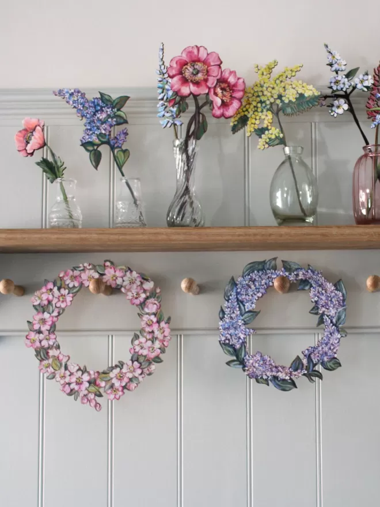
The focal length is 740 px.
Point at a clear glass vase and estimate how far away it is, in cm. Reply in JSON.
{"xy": [185, 189], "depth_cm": 122.0}
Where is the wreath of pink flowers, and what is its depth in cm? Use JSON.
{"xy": [140, 342], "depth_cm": 123.3}
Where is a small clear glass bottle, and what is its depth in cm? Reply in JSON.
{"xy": [293, 190], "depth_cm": 121.1}
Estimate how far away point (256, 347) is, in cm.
127.9
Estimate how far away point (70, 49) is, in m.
1.314
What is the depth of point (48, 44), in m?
1.314
